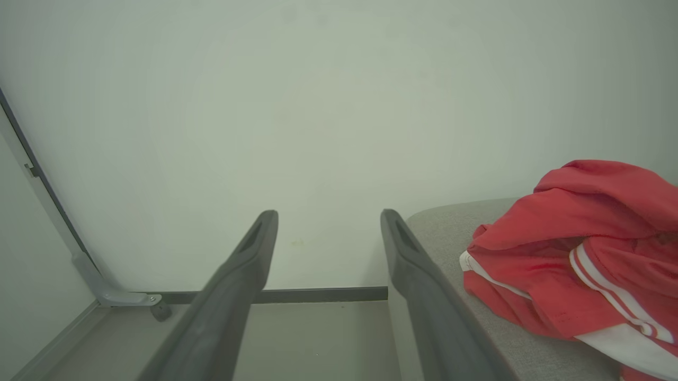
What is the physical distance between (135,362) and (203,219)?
1.381 feet

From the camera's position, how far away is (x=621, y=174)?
204mm

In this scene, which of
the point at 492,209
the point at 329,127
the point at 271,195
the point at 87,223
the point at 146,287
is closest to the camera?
the point at 492,209

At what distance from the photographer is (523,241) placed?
0.773 ft

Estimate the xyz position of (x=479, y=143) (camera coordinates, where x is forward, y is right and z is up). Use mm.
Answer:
(533, 291, 137)

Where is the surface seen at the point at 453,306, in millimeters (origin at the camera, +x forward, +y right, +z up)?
(67, 30, -25)

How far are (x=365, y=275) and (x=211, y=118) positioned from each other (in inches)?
21.61

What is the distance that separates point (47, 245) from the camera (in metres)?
0.680

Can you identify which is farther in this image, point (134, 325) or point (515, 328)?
point (134, 325)

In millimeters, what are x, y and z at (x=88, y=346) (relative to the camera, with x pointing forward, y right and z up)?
(725, -733, -403)

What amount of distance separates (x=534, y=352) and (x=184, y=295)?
0.918 meters

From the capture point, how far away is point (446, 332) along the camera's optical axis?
0.200ft

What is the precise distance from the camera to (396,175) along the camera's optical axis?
1.916 ft

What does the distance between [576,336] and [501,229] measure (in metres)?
0.102

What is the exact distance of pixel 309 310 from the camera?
77.0 cm

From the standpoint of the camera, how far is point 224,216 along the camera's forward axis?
2.239 feet

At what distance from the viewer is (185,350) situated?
2.16 inches

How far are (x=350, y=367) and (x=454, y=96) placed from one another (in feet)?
2.069

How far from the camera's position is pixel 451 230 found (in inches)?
16.84

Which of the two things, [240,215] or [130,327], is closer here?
[240,215]

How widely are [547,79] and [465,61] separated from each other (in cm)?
15.7

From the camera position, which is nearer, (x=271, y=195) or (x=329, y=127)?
(x=329, y=127)

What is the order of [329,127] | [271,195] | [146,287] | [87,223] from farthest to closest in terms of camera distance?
[146,287], [87,223], [271,195], [329,127]
